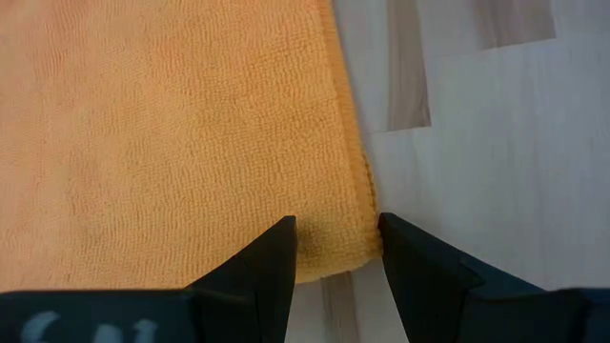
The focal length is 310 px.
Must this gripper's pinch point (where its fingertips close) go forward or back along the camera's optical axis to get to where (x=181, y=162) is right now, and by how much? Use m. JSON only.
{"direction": "forward", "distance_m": 0.028}

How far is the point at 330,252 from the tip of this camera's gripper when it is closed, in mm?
12

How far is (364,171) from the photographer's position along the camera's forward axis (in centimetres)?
11.9

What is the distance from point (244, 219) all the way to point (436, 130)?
0.270 ft

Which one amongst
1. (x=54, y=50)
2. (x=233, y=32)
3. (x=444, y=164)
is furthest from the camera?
(x=54, y=50)

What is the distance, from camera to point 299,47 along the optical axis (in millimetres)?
131

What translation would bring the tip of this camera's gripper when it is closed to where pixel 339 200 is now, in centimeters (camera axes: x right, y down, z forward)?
(0.2, -0.9, 0.9)

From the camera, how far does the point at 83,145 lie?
0.154m

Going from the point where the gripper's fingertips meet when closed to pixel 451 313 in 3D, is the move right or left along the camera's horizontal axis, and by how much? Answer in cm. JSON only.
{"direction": "right", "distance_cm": 1.9}

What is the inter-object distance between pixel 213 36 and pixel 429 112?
100mm

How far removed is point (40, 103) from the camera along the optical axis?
16.3cm

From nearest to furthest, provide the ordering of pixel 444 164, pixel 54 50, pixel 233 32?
pixel 444 164 → pixel 233 32 → pixel 54 50

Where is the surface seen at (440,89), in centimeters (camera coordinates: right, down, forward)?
(5.0, -3.2, 11.5)

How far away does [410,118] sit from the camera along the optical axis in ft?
0.381

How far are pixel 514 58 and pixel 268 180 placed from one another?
102 millimetres

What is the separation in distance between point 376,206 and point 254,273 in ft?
0.211

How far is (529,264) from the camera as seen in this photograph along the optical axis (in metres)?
0.102

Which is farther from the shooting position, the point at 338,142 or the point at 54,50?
the point at 54,50

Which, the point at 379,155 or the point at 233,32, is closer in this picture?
the point at 379,155

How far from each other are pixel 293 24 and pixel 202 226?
0.313 feet

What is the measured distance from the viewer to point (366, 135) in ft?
0.394

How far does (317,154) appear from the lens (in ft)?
0.407

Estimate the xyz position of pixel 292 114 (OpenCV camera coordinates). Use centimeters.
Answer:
(-0.6, -2.5, 12.9)

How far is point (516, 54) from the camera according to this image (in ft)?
0.360

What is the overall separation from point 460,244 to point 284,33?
0.110 meters

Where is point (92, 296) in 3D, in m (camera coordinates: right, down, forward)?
(-0.025, 0.014, 0.035)

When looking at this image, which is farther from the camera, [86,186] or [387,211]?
[86,186]
